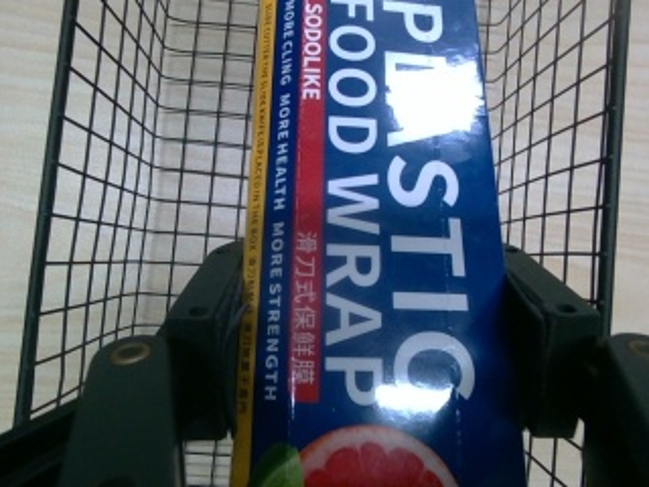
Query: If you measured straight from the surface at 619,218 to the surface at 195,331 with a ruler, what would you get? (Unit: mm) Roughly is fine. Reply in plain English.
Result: The surface at 195,331 lies at a distance from the surface at 619,218 of about 207 mm.
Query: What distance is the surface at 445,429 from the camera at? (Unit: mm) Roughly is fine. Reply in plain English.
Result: Looking through the camera, the surface at 445,429 is about 69 mm away.
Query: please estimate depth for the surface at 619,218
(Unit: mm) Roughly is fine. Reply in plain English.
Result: The surface at 619,218 has a depth from the camera of 202 mm.
